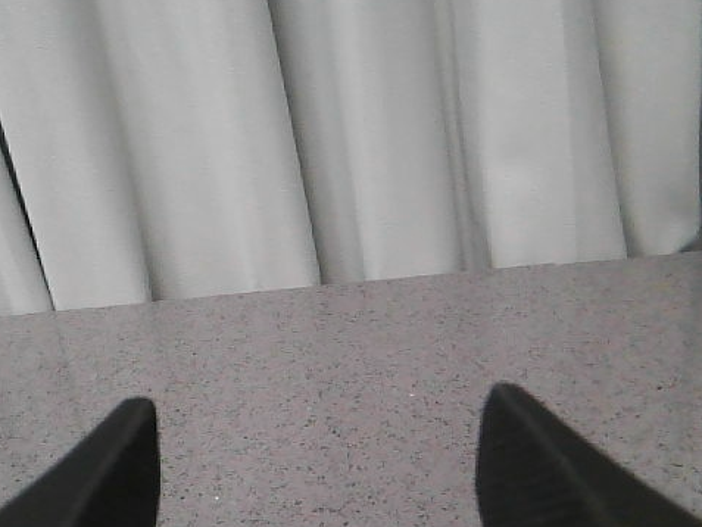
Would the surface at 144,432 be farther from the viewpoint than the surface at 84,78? no
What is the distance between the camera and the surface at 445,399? 505 mm
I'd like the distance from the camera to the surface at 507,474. 103 mm
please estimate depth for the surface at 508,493 102 mm
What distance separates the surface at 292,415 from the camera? 502 mm
